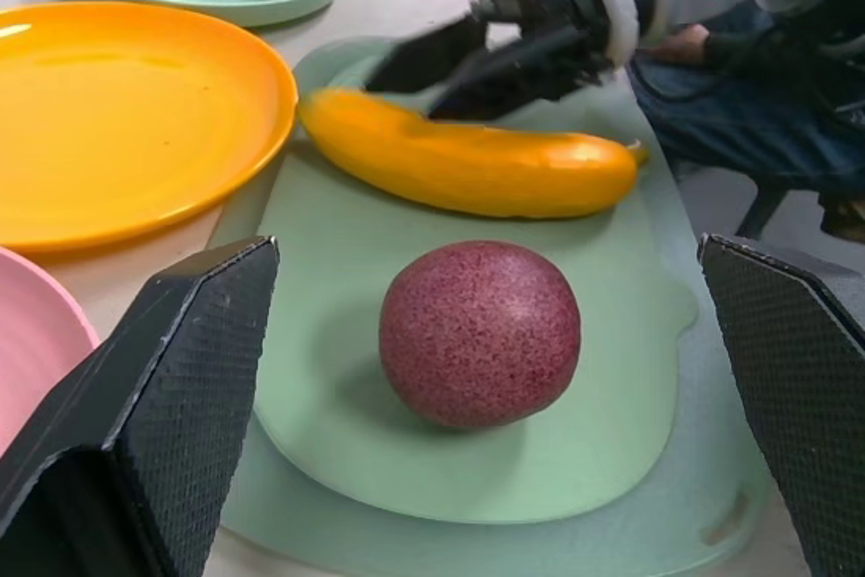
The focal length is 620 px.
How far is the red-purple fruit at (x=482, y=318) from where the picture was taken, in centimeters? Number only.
17.1
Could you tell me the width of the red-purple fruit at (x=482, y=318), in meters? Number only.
0.059
